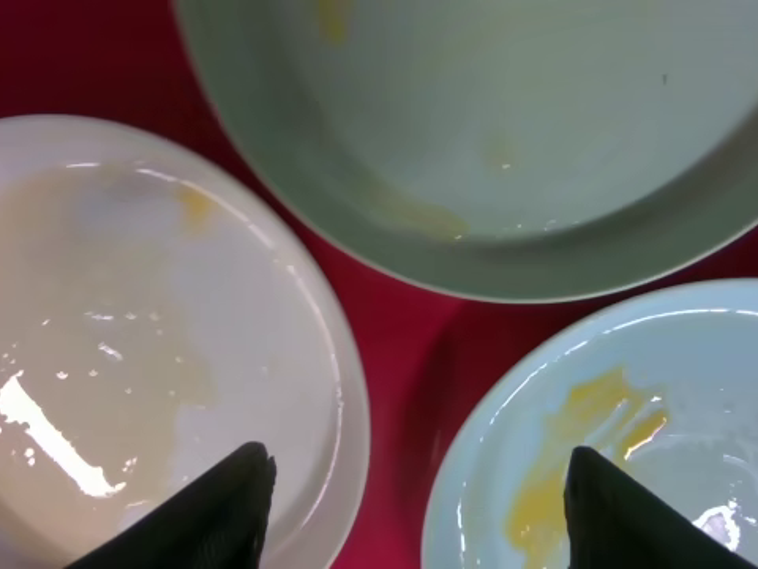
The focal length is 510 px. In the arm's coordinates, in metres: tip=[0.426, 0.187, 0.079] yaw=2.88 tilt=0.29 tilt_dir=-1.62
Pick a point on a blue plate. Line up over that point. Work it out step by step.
Blue plate: at (747, 378)
Spot straight below the gripper: (431, 349)
Error right in the picture ≈ 0.104 m
Error up in the picture ≈ -0.007 m
Picture right, in the arm's axes = (cos(yaw), sin(yaw)) = (cos(2.88), sin(2.88)) = (-0.966, 0.259)
Picture up, in the arm's axes = (-sin(yaw), cos(yaw)) = (-0.259, -0.966)
Move = error right × picture right + error up × picture up = 0.104 × (-0.966, 0.259) + (-0.007) × (-0.259, -0.966) = (-0.099, 0.034) m
Goal = tip + move = (0.426, 0.187) + (-0.099, 0.034) = (0.327, 0.221) m
Length of the move = √((-0.099)² + 0.034²) = 0.105 m
Lined up already (within 0.02 m)? 0.105 ≥ 0.02, so no
